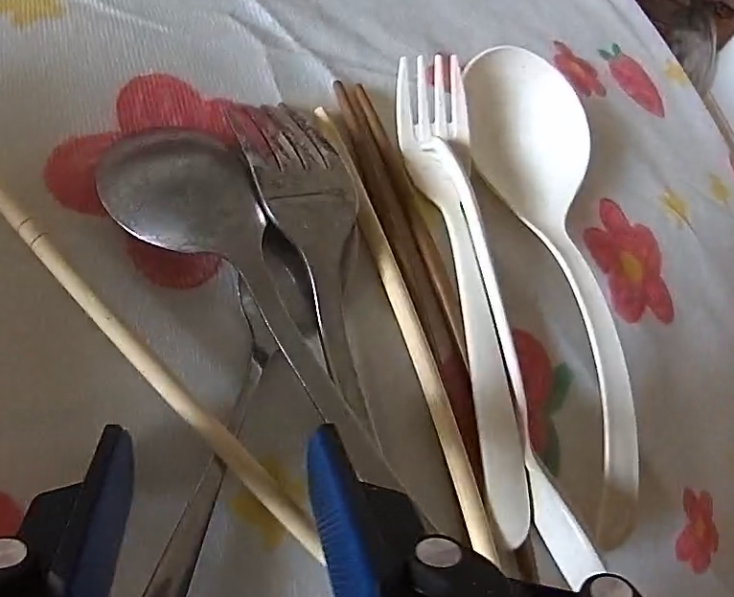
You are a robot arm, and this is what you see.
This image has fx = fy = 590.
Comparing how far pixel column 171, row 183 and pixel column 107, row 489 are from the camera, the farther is pixel column 171, row 183.
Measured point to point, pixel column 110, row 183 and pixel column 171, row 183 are 0.016 m apart.
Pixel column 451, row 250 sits 0.183 m from the camera.
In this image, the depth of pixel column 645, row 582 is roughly 0.174 m.
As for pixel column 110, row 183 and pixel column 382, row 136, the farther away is pixel column 382, row 136.
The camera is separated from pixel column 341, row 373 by 0.147 m.
